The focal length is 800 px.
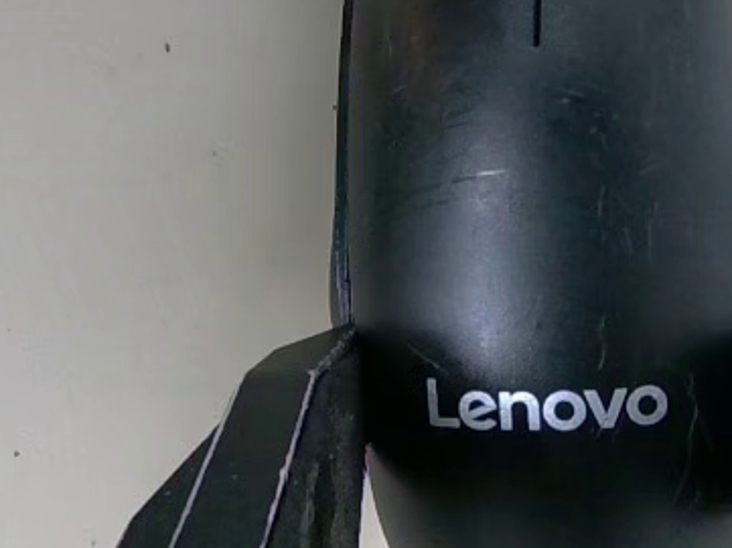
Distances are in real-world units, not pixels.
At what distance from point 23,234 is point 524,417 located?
9.2 centimetres

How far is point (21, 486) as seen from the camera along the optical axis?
0.13 m

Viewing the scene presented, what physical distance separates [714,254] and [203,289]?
7.9 cm

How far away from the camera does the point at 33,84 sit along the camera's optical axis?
5.46 inches

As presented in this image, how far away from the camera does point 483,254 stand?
0.282 ft

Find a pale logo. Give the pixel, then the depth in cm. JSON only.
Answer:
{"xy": [548, 406], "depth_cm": 8.1}

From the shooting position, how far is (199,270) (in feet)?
0.43

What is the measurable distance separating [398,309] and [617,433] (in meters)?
0.03

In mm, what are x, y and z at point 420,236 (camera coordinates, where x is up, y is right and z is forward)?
(4, 6, 90)

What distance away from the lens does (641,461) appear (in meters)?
0.08

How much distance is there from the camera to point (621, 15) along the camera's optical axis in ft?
0.29

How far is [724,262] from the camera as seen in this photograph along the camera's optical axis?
8.5cm

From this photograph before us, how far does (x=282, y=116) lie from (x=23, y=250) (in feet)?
0.15

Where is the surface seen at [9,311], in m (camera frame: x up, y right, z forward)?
(-0.006, -0.057, 0.135)

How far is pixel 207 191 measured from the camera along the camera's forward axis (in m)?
0.13
